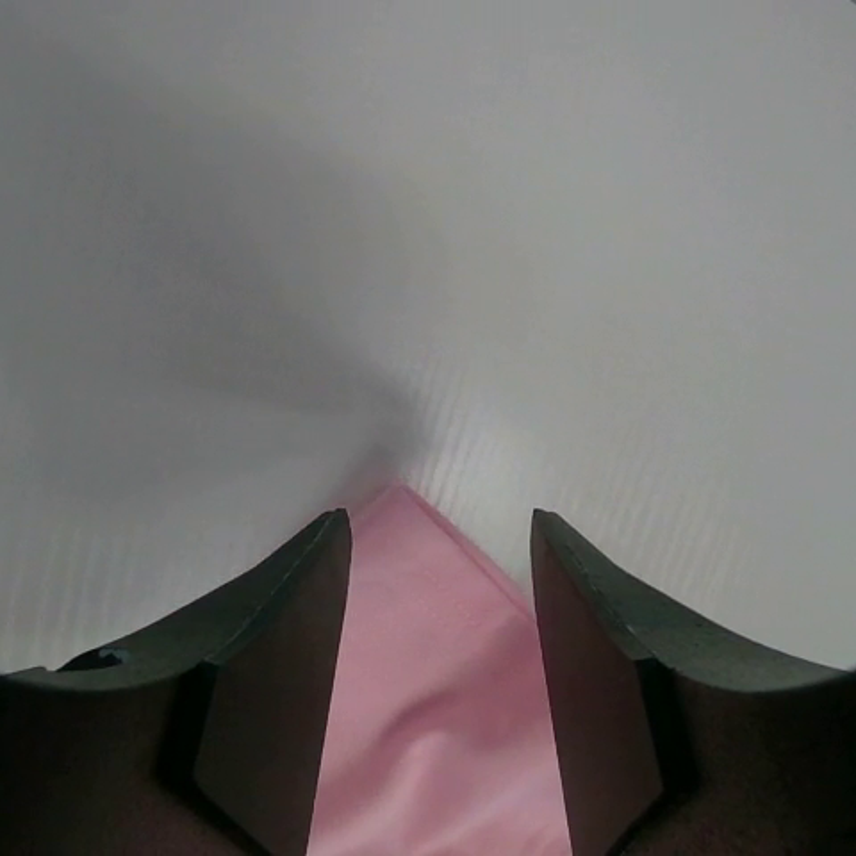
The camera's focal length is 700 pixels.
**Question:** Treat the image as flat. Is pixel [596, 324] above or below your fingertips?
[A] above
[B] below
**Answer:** [A]

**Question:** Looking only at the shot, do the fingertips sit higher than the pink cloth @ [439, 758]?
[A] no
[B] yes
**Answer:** [B]

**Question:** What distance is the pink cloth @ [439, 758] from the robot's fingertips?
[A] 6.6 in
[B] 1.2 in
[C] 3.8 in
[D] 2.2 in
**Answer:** [C]

